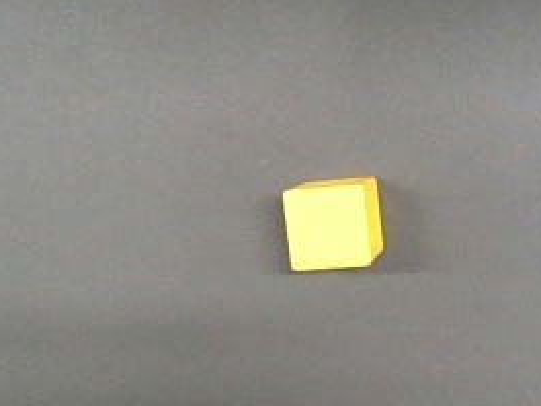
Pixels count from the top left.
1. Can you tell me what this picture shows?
A yellow cube-shaped block sits alone on a plain grey surface.
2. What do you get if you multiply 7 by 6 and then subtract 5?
37
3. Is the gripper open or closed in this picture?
The gripper isn't visible
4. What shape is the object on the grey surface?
A cube
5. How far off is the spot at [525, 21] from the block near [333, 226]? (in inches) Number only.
6.9
